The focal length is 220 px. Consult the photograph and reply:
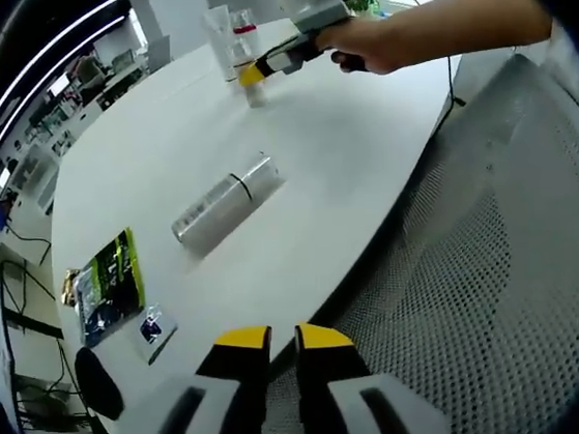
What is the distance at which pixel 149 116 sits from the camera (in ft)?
1.364

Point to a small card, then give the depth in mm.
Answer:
(153, 329), 164 mm

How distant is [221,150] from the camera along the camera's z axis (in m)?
0.278

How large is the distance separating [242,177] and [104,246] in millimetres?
237

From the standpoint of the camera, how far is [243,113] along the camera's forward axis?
32.2cm

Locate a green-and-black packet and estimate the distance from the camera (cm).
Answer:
(111, 285), 19.1 cm

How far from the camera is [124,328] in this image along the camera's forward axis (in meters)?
0.167

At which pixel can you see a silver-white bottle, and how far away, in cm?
[224,202], 19.9 cm

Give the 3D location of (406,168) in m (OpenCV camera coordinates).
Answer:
(0.134, -0.057, 0.221)

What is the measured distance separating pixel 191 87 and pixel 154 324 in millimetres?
544

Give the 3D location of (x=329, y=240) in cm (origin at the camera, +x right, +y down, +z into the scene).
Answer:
(3.6, 2.1, 19.1)

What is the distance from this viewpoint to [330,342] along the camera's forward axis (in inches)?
3.39

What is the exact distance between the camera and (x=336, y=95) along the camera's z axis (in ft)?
1.043

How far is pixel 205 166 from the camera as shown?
0.267 m

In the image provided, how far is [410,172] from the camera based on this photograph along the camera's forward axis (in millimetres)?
218

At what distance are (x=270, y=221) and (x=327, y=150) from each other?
0.365 feet

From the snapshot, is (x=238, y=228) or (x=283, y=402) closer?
(x=283, y=402)

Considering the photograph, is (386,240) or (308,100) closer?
(386,240)

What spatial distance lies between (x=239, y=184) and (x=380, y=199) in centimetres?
13.9

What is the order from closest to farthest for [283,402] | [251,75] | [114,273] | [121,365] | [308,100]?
[283,402] < [121,365] < [114,273] < [251,75] < [308,100]
